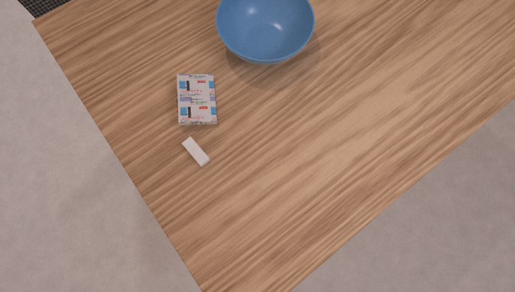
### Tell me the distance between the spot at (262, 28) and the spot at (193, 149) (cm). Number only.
30.5

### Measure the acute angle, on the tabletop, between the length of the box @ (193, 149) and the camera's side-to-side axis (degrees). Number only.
49

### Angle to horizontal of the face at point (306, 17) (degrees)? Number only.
67

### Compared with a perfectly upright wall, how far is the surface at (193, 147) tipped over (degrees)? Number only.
90

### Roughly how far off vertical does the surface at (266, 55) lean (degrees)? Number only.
81

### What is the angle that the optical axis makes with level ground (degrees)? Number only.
72

